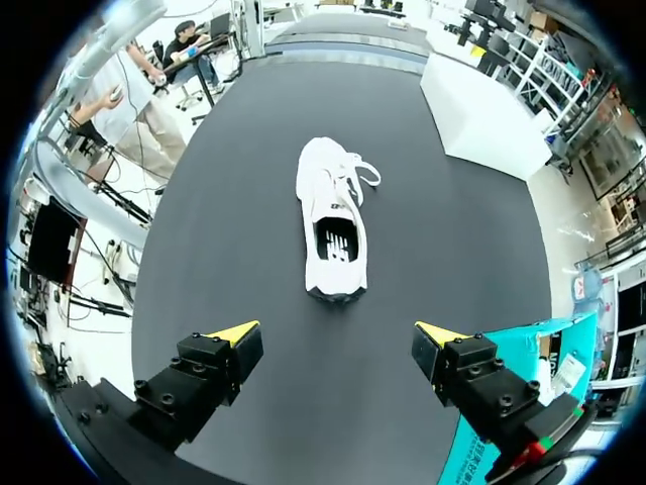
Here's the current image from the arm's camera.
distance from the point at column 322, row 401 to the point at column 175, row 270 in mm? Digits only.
353
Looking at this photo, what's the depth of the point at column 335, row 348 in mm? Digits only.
294
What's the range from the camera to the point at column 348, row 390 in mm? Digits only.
272
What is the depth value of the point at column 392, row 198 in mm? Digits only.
377
